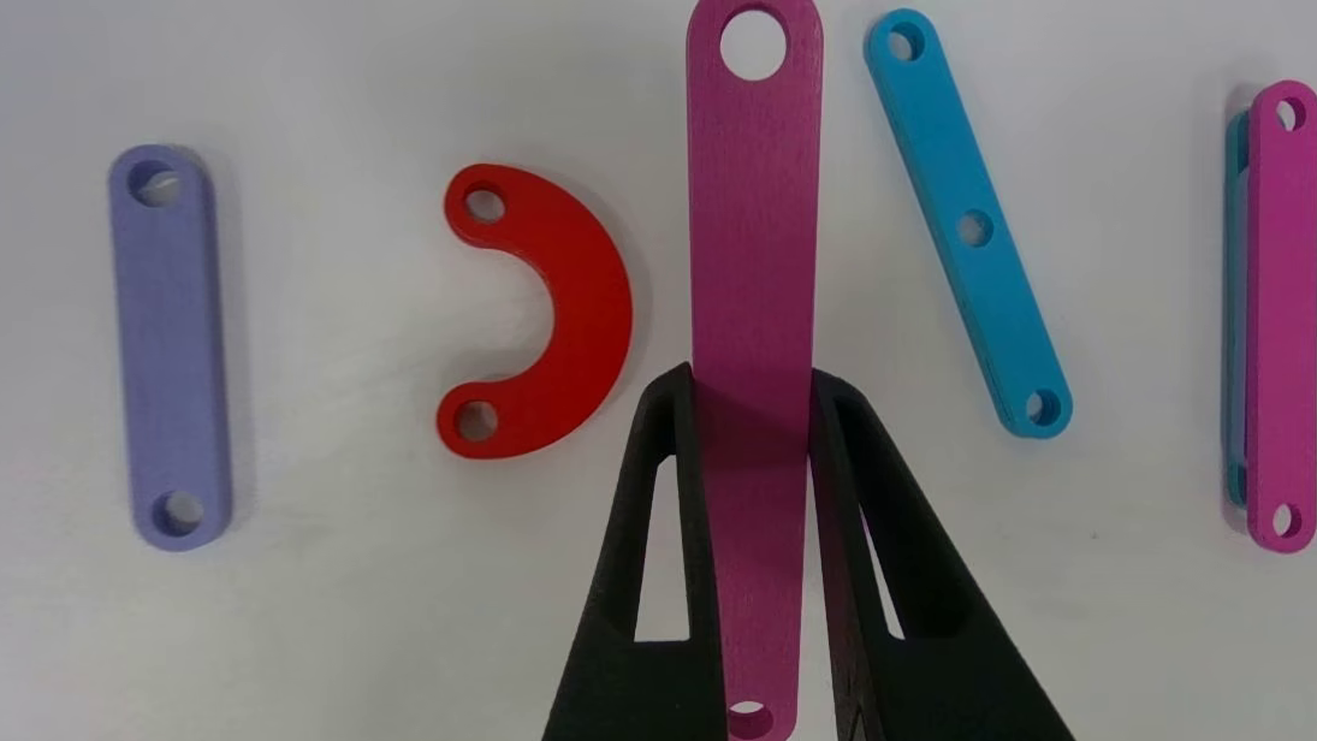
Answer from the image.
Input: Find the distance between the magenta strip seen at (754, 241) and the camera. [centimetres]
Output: From the viewpoint of this photo, the magenta strip seen at (754, 241) is 11.2 cm away.
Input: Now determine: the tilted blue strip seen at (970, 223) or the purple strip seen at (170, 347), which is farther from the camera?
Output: Measured from the camera, the farther of the tilted blue strip seen at (970, 223) and the purple strip seen at (170, 347) is the tilted blue strip.
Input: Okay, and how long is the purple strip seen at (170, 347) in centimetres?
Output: In the real world, the longest dimension of the purple strip seen at (170, 347) is about 8.8 cm.
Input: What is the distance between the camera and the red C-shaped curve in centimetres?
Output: The z-distance from the camera to the red C-shaped curve is 18.5 cm.
